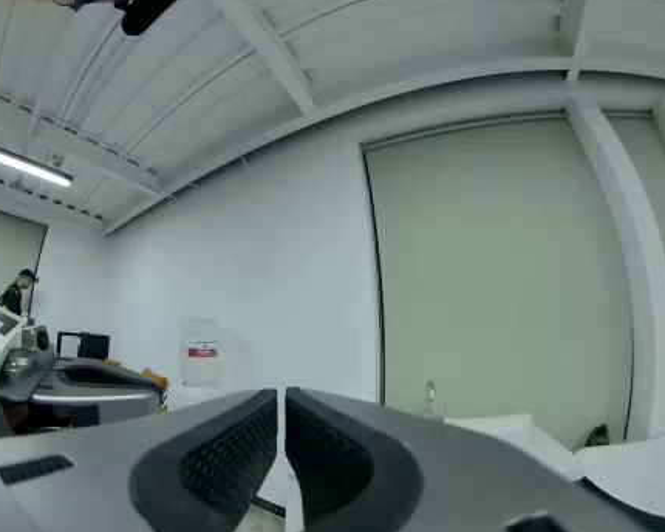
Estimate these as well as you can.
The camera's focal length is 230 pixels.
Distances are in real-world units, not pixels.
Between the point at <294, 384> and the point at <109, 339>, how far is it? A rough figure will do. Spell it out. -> two hundred ninety-six centimetres
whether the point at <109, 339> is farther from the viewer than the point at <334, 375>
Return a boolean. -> true
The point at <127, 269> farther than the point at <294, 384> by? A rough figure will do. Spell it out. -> one hundred eight centimetres
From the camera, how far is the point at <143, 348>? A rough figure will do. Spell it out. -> one hundred eighty-six centimetres
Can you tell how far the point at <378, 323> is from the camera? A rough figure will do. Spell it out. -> one hundred thirty-one centimetres
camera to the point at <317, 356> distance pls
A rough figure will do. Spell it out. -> one hundred twenty-nine centimetres
